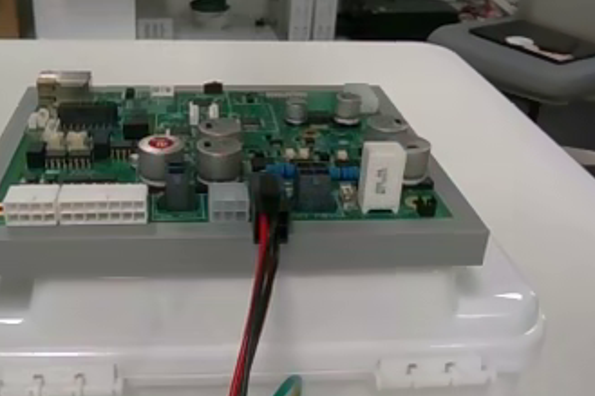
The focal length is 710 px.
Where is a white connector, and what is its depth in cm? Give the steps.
Position in the image: (20, 207)
Opposite edges: (4, 205), (55, 205)
Size in the image = 55 - 4 = 51 px
Physical size ~ 1.8 cm
Distance = focal length * physical size / size in the image = 710 * 1.8 / 51 = 25.1 cm
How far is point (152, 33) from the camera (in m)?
2.583
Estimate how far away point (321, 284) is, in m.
0.272
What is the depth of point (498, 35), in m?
1.951
